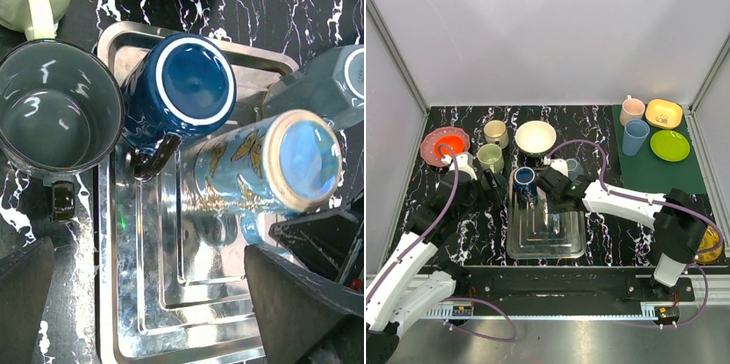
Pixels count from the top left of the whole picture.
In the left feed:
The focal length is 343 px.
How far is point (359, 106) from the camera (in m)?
0.307
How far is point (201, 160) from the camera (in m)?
0.349
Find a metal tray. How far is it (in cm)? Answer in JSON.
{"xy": [162, 334], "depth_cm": 34.3}
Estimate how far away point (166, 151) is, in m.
0.284
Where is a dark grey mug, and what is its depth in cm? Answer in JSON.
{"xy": [53, 109], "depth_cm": 30.4}
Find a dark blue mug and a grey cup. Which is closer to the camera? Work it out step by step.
Dark blue mug: pixel (180, 83), depth ≈ 26.8 cm
Grey cup: pixel (337, 79), depth ≈ 30.0 cm
Depths: 26.8 < 30.0
Closer to the camera: dark blue mug
